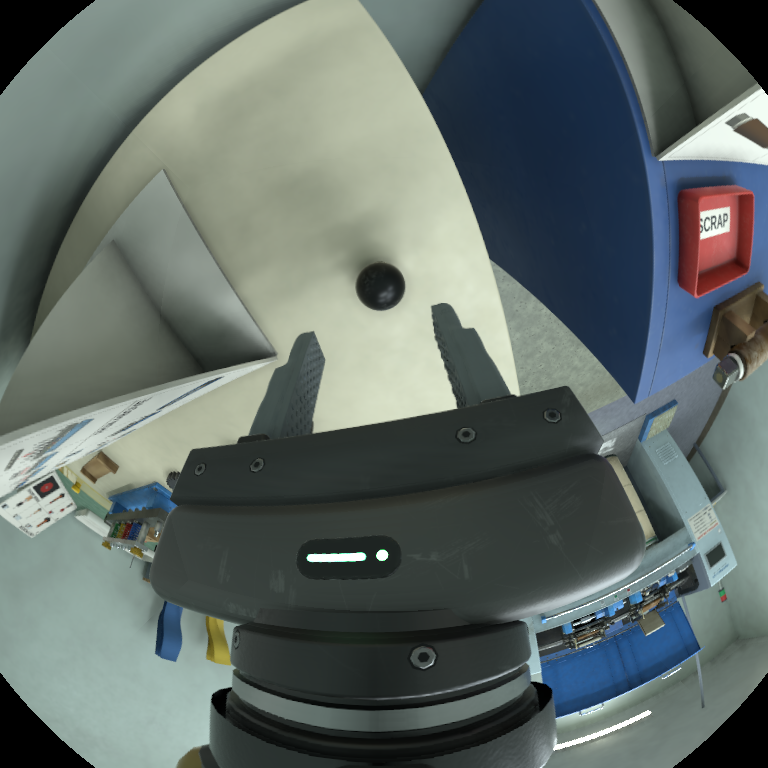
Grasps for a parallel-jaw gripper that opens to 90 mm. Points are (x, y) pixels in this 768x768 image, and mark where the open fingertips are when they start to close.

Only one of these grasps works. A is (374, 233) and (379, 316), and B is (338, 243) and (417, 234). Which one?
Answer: A

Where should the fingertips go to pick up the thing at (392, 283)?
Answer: [[341, 279], [417, 276]]

